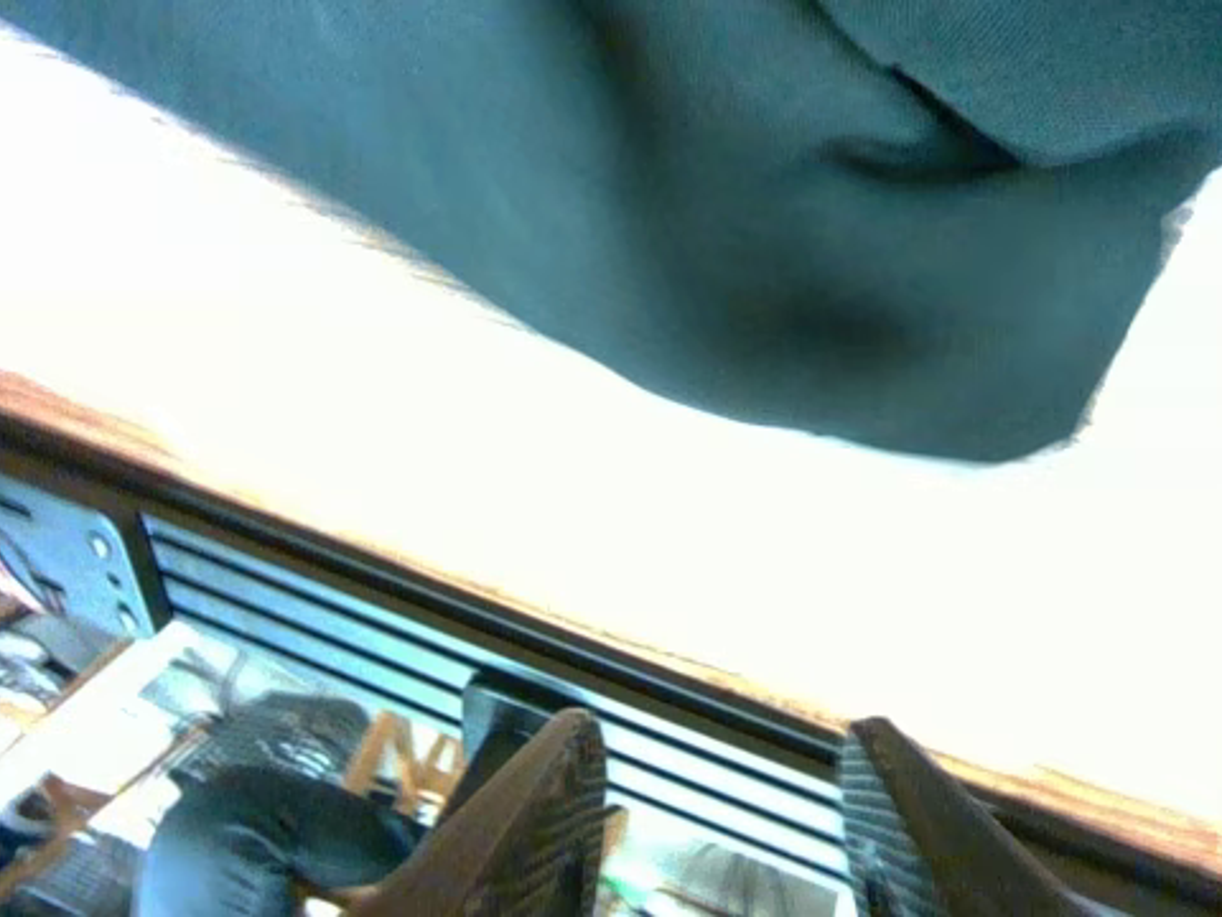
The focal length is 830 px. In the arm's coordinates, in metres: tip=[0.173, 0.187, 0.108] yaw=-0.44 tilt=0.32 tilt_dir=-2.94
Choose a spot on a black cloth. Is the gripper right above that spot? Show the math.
Black cloth: pixel (815, 202)
Going straight down, the gripper lands at: (858, 322)
Gap right in the picture ≈ -0.011 m
Gap up in the picture ≈ 0.026 m
Picture right, in the arm's axes = (cos(yaw), sin(yaw)) = (cos(-0.44), sin(-0.44)) = (0.905, -0.426)
Picture up, in the arm's axes = (-sin(yaw), cos(yaw)) = (0.426, 0.905)
Move = gap right * picture right + gap up * picture up = -0.011 * (0.905, -0.426) + 0.026 * (0.426, 0.905) = (0.001, 0.028) m
Goal = tip + move = (0.173, 0.187) + (0.001, 0.028) = (0.174, 0.215) m
Length of the move = sqrt(0.001^2 + 0.028^2) = 0.028 m
Lined up (within 0.02 m)? 0.028 >= 0.02, so no
